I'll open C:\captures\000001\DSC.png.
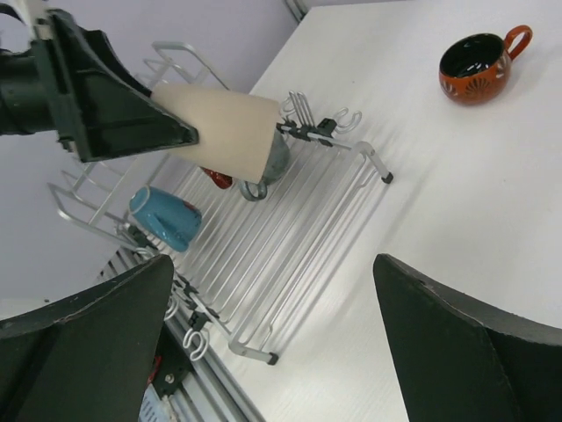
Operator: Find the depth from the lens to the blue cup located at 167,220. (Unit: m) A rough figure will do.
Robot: 0.56 m
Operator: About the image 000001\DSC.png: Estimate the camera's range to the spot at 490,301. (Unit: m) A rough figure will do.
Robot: 0.35 m
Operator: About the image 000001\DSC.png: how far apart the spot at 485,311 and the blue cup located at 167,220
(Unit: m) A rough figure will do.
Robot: 0.53 m
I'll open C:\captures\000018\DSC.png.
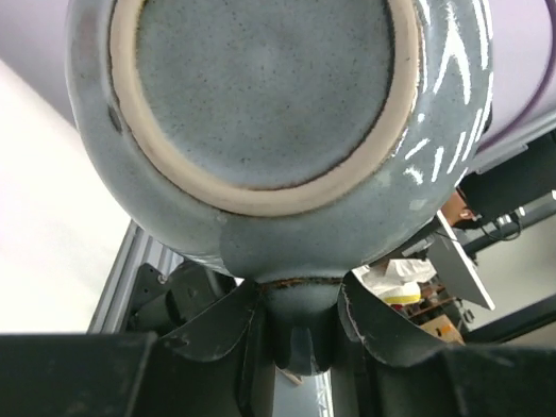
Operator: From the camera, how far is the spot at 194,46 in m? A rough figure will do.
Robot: 0.08 m
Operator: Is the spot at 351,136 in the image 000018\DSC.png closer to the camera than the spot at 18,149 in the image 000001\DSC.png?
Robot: yes
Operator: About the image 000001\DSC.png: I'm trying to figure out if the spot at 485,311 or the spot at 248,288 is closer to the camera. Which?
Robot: the spot at 485,311
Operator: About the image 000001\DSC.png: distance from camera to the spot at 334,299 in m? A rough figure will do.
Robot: 0.45 m
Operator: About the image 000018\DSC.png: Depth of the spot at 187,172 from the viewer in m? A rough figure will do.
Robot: 0.09 m
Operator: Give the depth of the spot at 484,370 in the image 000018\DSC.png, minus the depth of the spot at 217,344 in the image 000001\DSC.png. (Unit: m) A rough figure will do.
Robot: -0.49 m
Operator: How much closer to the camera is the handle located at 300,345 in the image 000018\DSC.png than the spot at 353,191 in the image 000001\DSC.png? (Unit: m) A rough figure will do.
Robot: 0.40 m
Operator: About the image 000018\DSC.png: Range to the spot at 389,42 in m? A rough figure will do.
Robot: 0.08 m
